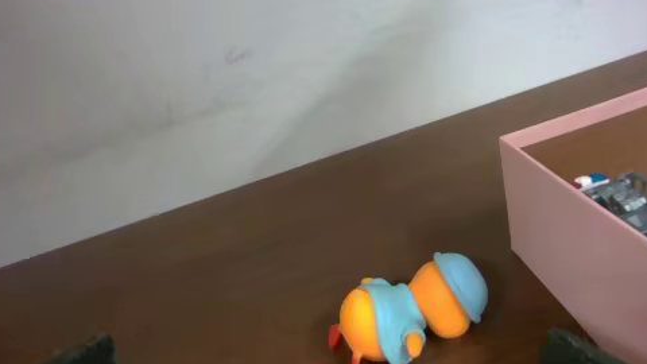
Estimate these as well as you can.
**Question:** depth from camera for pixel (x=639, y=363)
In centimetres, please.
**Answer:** 21.7 centimetres or so.

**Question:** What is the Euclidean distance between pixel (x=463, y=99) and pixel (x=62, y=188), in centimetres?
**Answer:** About 57.1 centimetres.

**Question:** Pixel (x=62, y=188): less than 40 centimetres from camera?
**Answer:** No.

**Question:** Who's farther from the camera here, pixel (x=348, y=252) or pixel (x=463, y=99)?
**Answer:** Pixel (x=463, y=99), I'd say.

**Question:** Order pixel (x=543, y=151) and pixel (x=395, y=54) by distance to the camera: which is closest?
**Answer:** Pretty sure it's pixel (x=543, y=151).

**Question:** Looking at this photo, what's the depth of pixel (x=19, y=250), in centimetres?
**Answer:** The depth is 64.6 centimetres.

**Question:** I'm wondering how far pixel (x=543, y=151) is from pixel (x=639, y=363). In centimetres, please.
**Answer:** ~14.1 centimetres

